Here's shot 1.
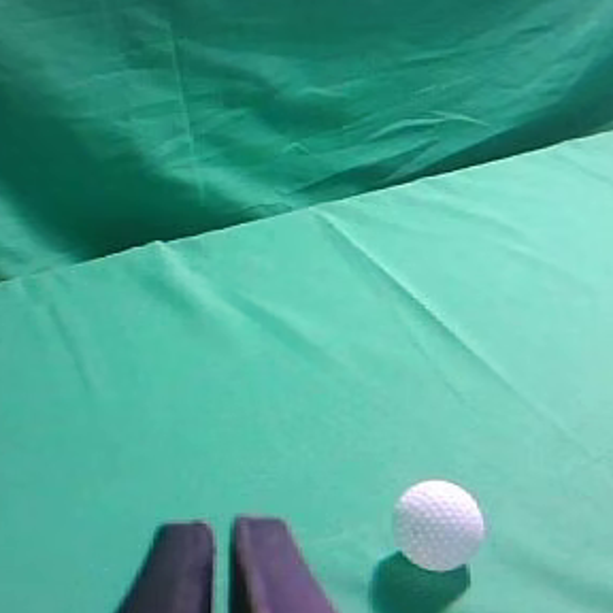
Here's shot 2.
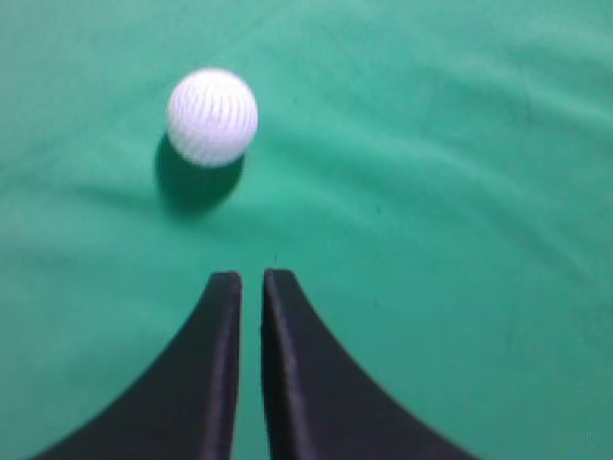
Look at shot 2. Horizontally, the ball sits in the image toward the left.
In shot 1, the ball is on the right.
